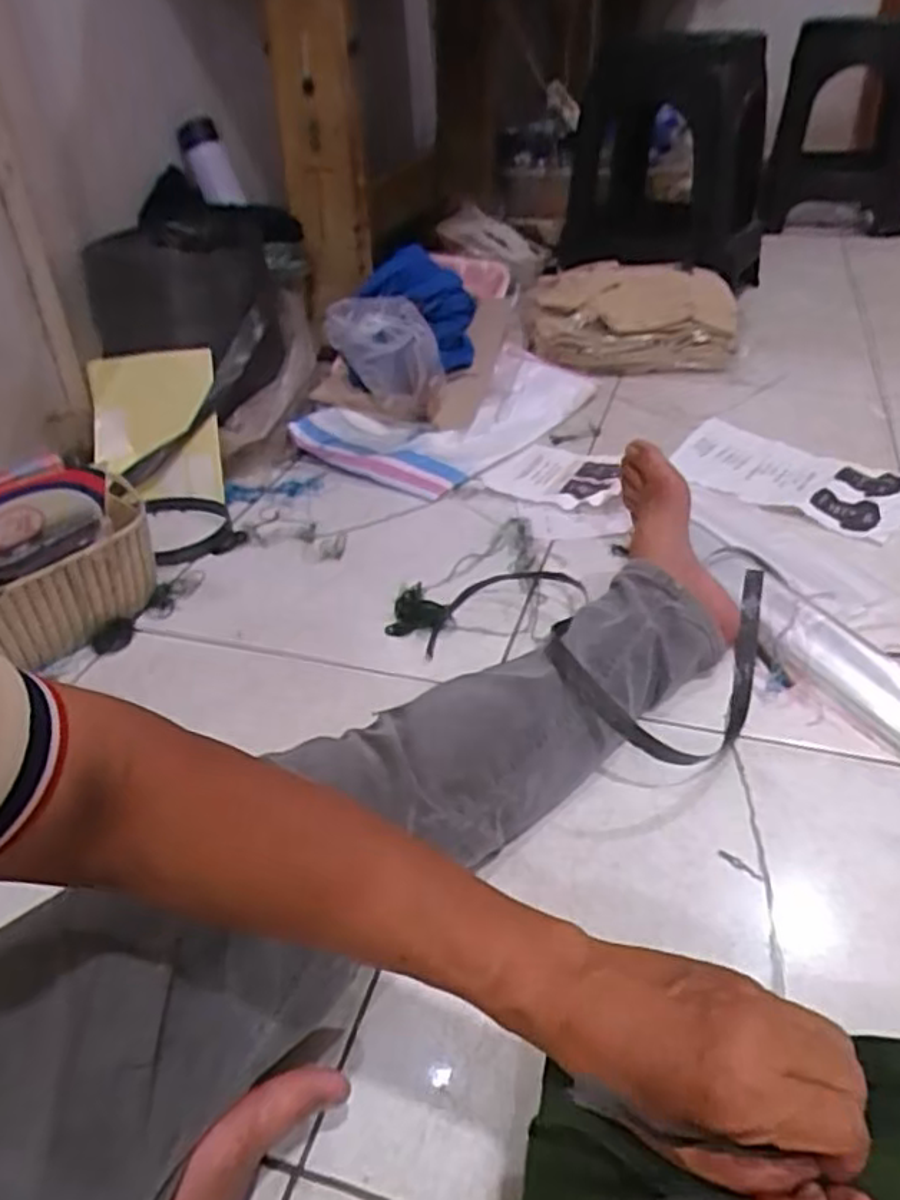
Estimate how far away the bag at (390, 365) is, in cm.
115.9
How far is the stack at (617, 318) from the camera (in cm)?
138.1
